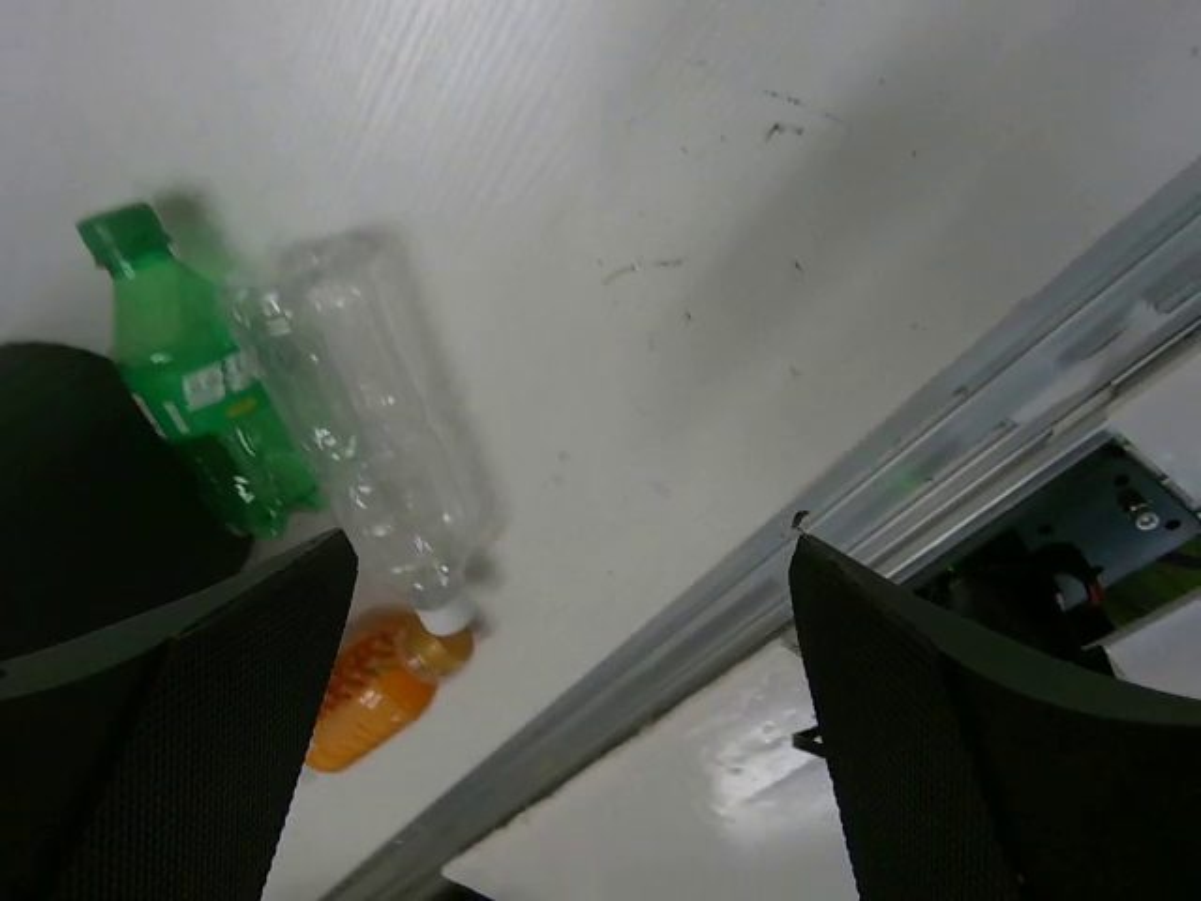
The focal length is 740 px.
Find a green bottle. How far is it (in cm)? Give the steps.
Position in the image: (181, 365)
Opposite edges: (105, 213), (275, 534)
Size in the image = sqrt((275 - 105)^2 + (534 - 213)^2) = 363 px
Actual size ≈ 16.0 cm
Depth = focal length * actual size / size in the image = 740 * 16.0 / 363 = 32.6 cm
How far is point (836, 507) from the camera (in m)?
0.381
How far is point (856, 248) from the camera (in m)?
0.305
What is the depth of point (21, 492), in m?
0.306
